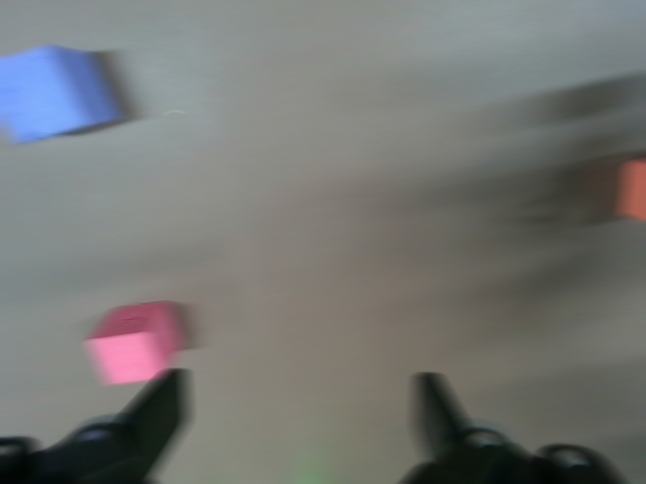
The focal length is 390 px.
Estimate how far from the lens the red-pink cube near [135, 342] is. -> 0.393 metres
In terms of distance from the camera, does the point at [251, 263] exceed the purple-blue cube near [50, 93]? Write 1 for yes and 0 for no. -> 1
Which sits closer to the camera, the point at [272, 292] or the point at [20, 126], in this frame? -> the point at [20, 126]
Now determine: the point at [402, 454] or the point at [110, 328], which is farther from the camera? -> the point at [402, 454]
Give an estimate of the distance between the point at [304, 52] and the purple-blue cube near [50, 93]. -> 0.208 metres
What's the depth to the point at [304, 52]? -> 0.352 metres
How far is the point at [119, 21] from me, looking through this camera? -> 0.334 metres
